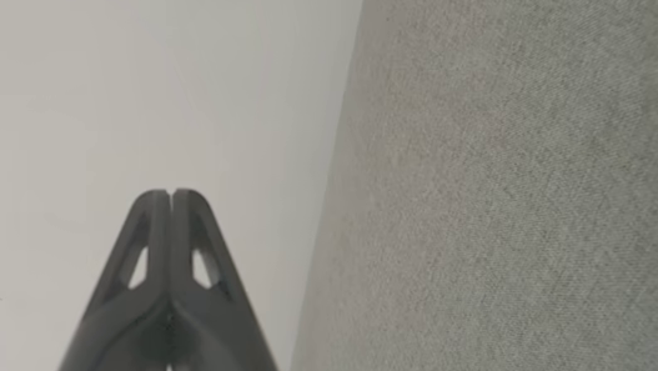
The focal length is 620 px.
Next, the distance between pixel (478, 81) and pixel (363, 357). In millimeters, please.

roughly 207 mm

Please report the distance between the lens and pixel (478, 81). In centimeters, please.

roughly 26.2 cm

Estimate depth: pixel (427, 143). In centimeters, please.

roughly 30.9 cm

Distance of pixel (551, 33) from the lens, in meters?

roughly 0.219 m

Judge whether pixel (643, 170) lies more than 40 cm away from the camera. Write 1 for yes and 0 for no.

0

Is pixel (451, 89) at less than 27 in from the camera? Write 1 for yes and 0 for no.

1

